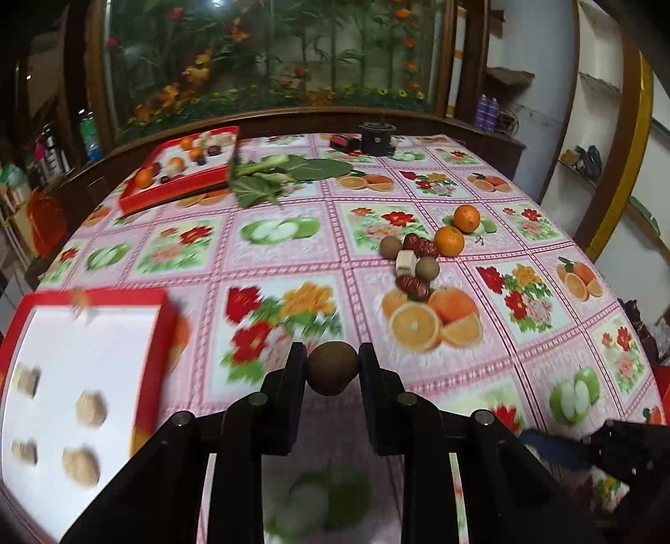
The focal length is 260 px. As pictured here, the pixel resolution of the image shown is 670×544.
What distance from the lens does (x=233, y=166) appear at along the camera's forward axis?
1.168 feet

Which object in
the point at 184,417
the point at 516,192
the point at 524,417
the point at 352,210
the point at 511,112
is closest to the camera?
the point at 184,417

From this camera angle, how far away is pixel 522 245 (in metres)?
0.27

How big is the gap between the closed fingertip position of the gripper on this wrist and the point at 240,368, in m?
0.07

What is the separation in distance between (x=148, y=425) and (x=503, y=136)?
5.793ft

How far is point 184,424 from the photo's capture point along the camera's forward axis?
63 mm

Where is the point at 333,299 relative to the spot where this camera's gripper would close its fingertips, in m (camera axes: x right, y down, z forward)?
(0.002, -0.022, 0.077)

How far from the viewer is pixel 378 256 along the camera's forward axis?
0.24 m

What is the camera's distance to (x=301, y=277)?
0.22 m

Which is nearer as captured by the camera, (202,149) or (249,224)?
(249,224)

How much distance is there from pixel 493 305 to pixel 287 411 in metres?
0.21

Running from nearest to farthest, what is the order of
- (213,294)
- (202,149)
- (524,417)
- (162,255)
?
(524,417), (213,294), (162,255), (202,149)

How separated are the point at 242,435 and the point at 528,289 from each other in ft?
0.95

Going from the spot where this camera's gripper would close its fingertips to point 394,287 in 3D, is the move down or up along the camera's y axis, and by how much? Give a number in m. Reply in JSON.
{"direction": "up", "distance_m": 0.031}

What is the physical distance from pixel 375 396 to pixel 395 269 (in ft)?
0.48

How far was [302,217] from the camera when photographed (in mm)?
287

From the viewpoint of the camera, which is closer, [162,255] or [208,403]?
[208,403]

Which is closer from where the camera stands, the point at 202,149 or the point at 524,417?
the point at 524,417

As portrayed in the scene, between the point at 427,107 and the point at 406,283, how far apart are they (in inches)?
54.14

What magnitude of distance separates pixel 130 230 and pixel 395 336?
1.196 ft

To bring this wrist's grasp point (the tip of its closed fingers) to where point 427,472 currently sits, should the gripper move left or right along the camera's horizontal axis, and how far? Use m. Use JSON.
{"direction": "right", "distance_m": 0.024}

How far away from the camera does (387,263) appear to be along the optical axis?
0.24 meters

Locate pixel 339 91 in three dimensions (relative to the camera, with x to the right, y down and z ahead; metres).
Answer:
(0.038, -0.944, 1.019)

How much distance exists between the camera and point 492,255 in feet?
0.85

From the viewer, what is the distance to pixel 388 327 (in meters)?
0.19

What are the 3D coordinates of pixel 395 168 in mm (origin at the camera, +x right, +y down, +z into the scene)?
(112, -204, 417)

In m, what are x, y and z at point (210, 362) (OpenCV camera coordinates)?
(-0.086, 0.056, 0.164)
